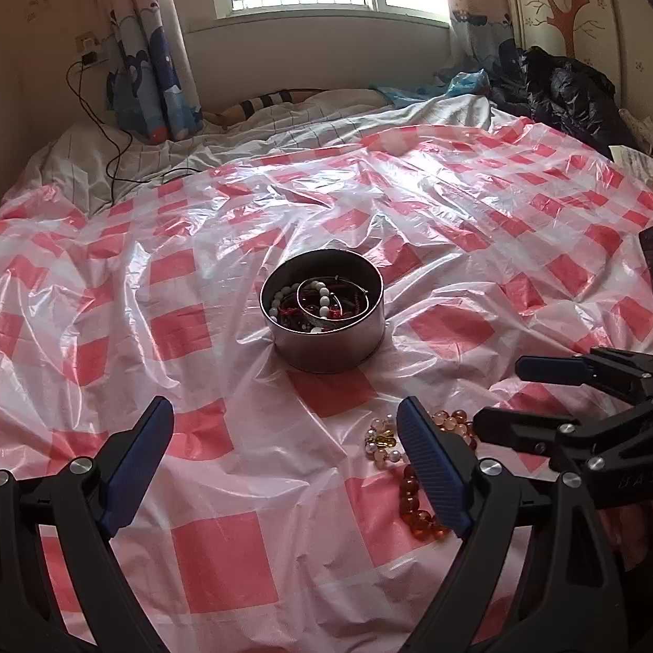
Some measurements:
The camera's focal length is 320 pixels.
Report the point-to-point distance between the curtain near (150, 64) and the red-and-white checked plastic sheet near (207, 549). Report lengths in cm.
101.3
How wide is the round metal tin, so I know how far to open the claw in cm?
9.7
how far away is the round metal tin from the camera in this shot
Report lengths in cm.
22.4
